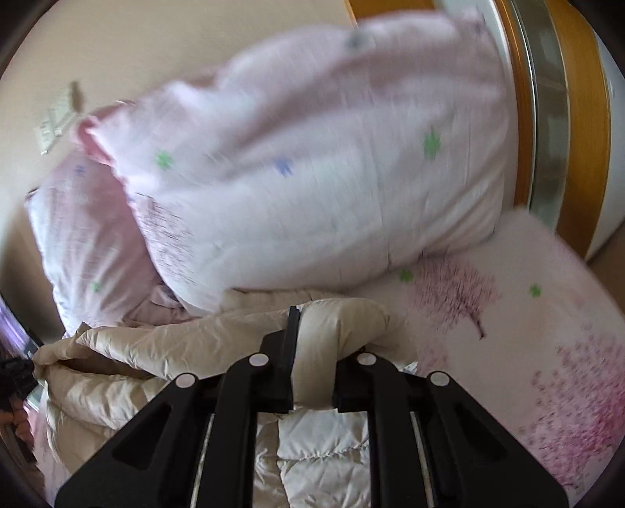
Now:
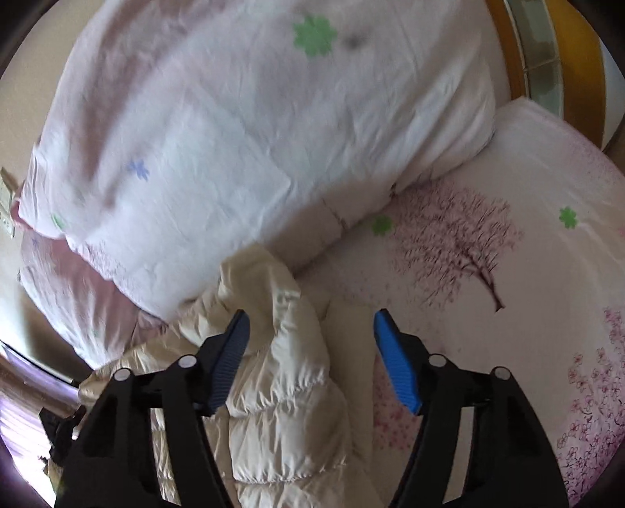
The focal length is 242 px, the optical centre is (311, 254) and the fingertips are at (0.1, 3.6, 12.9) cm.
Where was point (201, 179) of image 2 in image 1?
[331, 197]
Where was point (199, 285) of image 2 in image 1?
[261, 276]
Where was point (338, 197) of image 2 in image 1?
[397, 245]
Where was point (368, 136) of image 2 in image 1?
[428, 211]
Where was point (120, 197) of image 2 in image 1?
[244, 177]
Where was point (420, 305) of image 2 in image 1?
[429, 328]
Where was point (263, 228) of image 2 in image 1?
[347, 247]
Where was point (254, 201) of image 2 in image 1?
[353, 226]
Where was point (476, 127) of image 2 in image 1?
[485, 223]
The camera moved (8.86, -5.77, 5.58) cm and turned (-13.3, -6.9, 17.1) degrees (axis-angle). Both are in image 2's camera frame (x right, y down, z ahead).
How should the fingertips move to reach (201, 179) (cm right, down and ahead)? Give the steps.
In image 1: (331, 197)
Lens distortion: too large to triangulate
Estimated depth ≈ 13.7 cm
Right of the camera ≈ -7.0 cm
Down from the camera ≈ -4.8 cm
From the fingertips = (right, down, depth) - fingertips = (-7.0, -4.8, 13.7) - (0.1, 3.6, 12.9) = (-7.1, -8.4, 0.8) cm
Between the fingers? no
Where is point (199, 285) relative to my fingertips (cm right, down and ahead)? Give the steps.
In image 1: (261, 276)
Lens distortion: too large to triangulate
Estimated depth ≈ 22.2 cm
Right of the camera ≈ -11.2 cm
Down from the camera ≈ 3.1 cm
From the fingertips = (right, down, depth) - fingertips = (-11.2, 3.1, 22.2) - (0.1, 3.6, 12.9) = (-11.3, -0.5, 9.3) cm
Between the fingers? no
